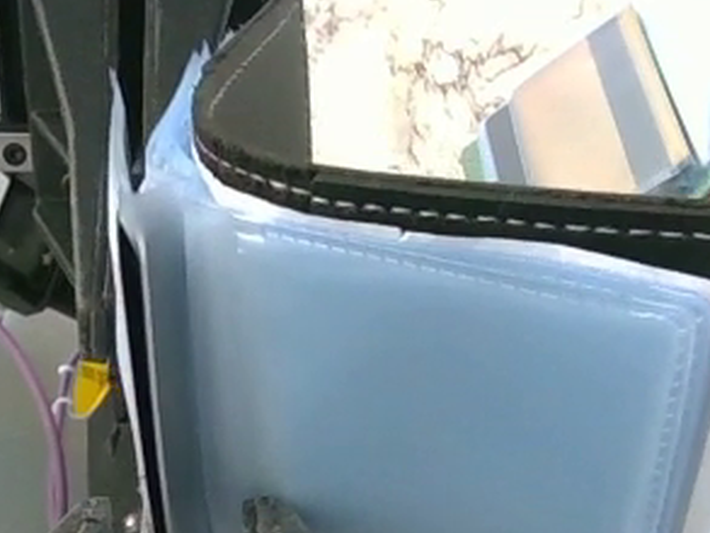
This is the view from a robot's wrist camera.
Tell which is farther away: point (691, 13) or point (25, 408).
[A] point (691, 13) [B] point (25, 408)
B
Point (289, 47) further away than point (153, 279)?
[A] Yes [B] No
A
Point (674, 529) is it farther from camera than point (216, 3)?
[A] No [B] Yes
A
